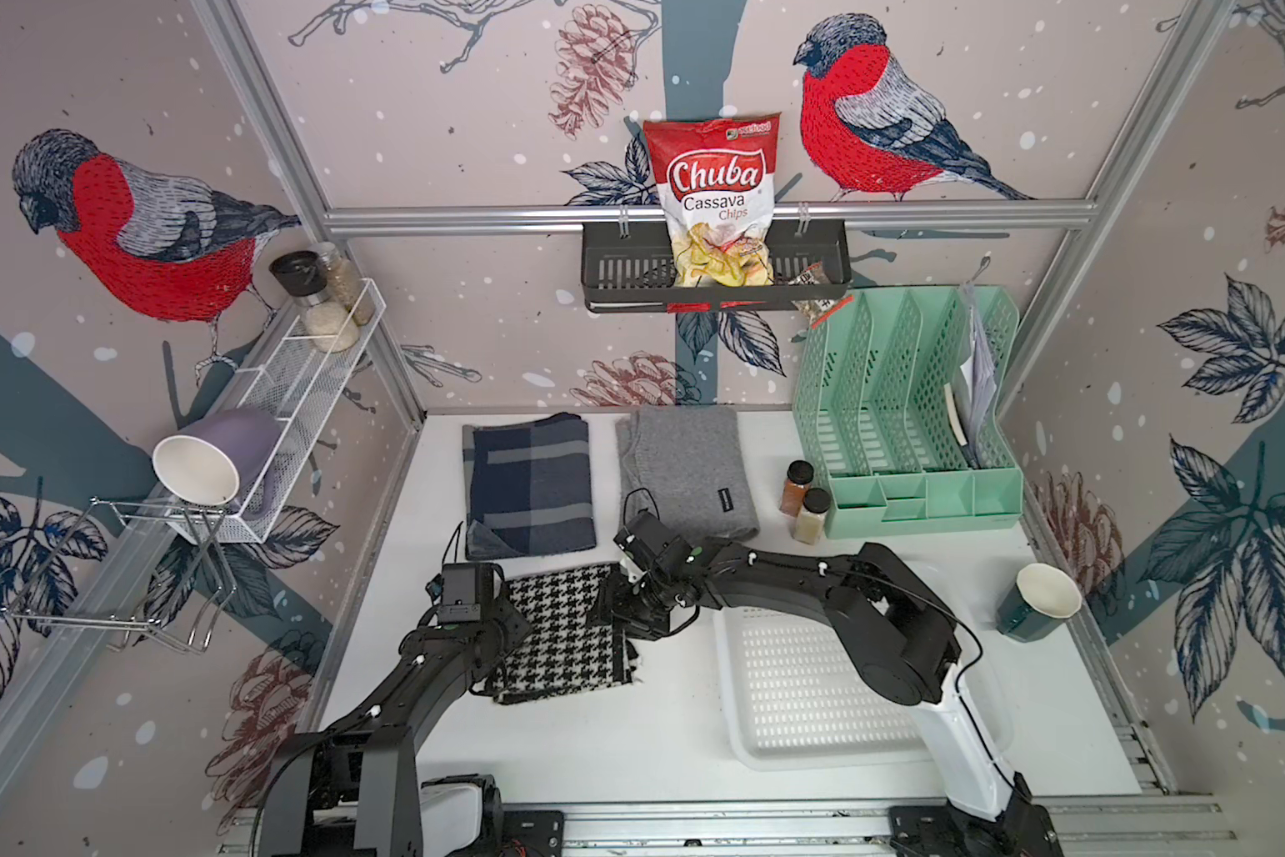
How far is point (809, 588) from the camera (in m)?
0.593
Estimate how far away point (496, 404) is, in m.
1.275
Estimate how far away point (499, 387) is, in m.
1.247
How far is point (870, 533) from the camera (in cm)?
103.6
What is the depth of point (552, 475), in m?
1.111
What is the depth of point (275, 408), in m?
0.804
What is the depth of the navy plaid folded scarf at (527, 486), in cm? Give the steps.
Opposite edges: (463, 490), (591, 482)
Actual size ≈ 23.0 cm
Size in the image = √((591 − 463)² + (490 − 482)²) = 128 px
Focal length ≈ 610 px
Depth = focal length × actual size / size in the image = 610 × 23.0 / 128 = 109.6 cm
